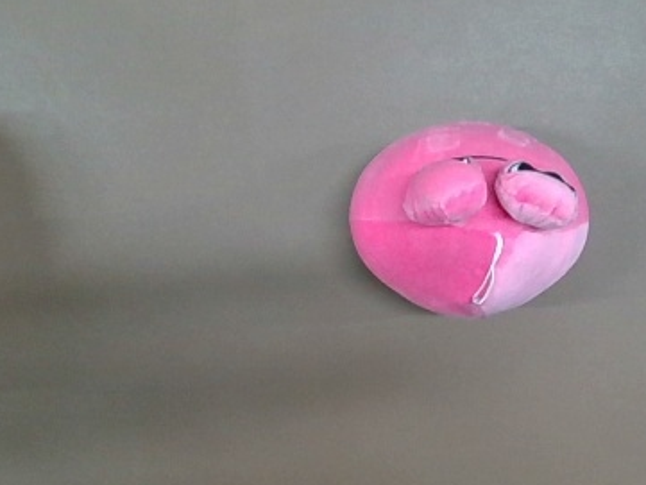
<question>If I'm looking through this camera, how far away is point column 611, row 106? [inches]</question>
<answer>23.0 in or so.</answer>
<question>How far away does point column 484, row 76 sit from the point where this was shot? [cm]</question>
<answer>60.0 cm.</answer>
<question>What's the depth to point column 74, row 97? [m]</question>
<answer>Estimated at 0.661 m.</answer>
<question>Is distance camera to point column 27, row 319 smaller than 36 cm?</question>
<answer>no</answer>
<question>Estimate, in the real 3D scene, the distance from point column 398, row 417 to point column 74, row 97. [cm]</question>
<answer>About 41.3 cm apart.</answer>
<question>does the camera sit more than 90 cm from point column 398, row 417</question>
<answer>no</answer>
